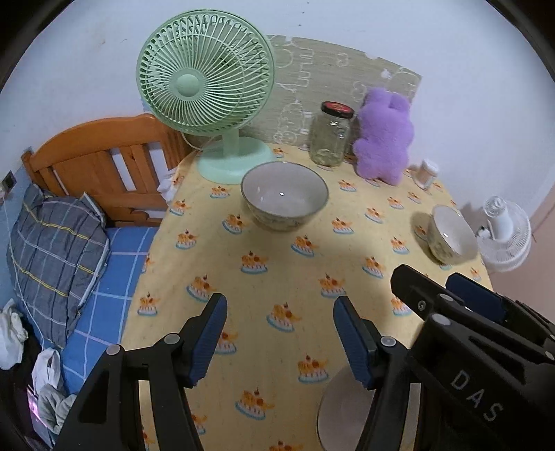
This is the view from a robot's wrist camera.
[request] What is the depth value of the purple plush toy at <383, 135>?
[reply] 37.4 cm
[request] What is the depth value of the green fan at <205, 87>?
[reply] 20.8 cm
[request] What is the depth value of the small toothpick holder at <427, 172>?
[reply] 43.4 cm
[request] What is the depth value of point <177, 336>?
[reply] 7.5 cm
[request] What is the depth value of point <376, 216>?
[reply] 38.1 cm
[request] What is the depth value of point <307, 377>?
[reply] 21.5 cm
